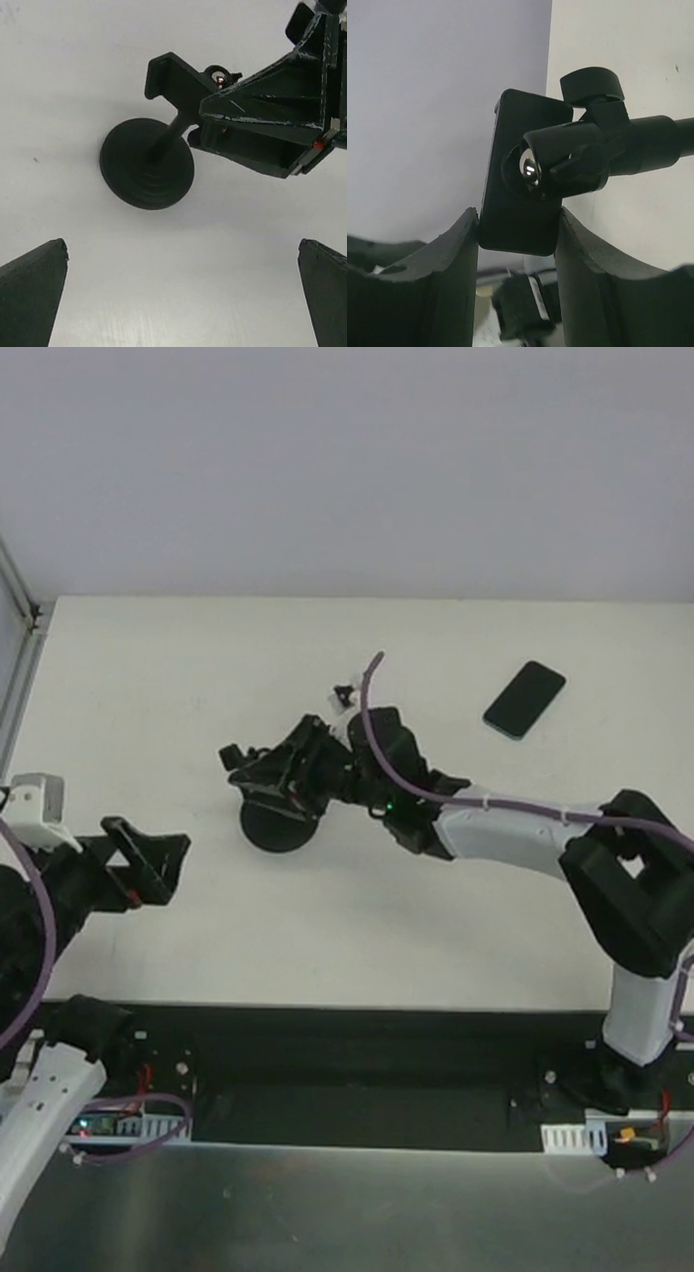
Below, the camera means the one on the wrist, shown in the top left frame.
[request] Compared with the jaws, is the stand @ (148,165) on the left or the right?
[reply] Left!
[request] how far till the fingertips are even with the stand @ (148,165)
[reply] Approx. 22.5cm.
